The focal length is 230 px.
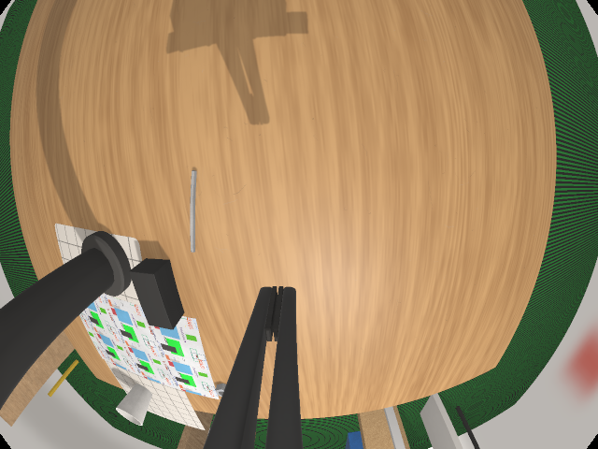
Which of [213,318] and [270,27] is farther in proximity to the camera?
[213,318]

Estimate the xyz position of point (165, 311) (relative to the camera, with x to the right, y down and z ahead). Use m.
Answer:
(-0.147, 0.095, 0.208)

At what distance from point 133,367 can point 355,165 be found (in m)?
0.519

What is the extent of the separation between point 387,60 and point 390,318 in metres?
0.288

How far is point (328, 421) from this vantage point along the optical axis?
1.506 meters

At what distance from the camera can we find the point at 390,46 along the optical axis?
0.534 feet

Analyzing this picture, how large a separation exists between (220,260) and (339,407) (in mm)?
343

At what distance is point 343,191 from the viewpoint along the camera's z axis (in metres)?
0.206

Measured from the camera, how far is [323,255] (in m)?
0.225

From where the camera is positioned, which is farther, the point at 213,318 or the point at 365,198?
the point at 213,318

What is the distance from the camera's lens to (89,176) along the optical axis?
0.199 m

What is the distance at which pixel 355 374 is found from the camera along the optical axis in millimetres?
282

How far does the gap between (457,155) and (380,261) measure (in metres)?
0.143

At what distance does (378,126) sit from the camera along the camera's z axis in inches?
7.41

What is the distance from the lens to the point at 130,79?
16.8 cm

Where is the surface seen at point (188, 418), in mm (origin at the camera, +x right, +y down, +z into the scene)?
(-264, 463, 354)
